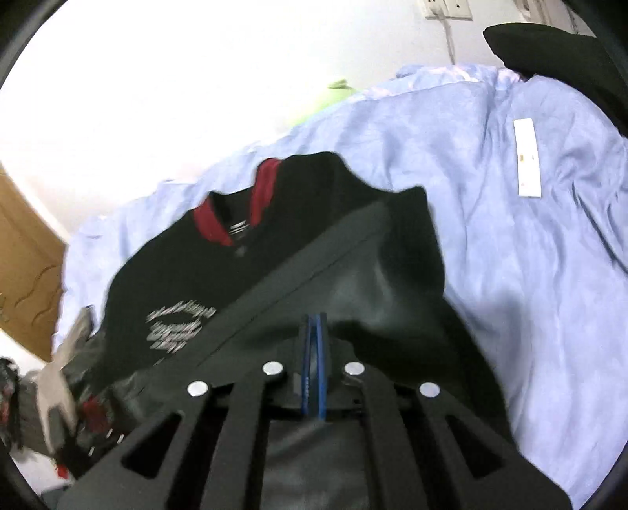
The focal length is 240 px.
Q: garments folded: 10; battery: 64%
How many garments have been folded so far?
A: 10 garments have been folded so far.
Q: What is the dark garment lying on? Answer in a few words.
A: A rumpled bed sheet
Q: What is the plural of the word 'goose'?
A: The plural of 'goose' is 'geese'.
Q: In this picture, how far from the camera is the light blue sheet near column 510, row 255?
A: About 7.2in
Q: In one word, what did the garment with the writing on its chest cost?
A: Unknown
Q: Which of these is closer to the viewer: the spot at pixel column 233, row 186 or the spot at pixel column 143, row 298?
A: The spot at pixel column 143, row 298
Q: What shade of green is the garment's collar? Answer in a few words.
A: It's red, not green
